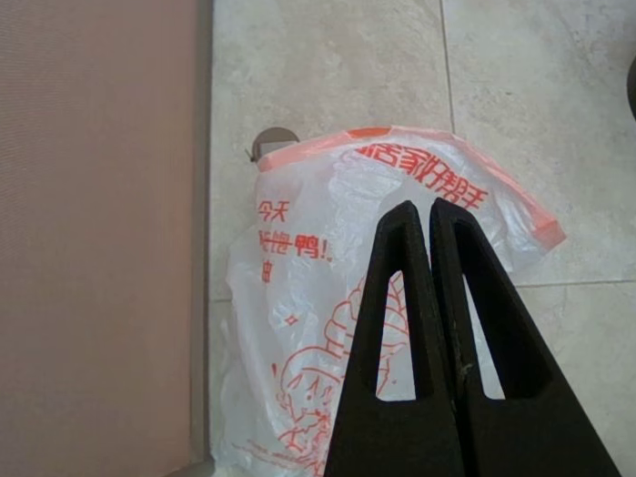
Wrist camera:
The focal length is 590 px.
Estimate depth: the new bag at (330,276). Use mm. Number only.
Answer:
484
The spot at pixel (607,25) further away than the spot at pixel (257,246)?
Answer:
yes
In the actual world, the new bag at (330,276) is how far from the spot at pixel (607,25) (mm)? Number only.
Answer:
578
